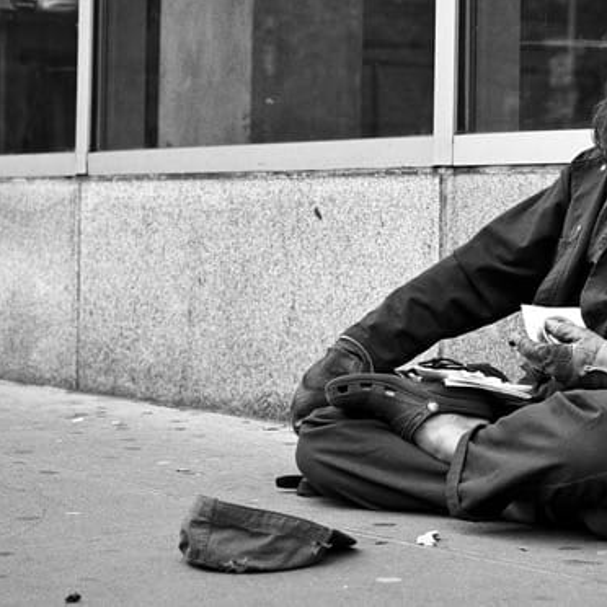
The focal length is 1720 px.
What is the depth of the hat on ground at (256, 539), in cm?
375.2
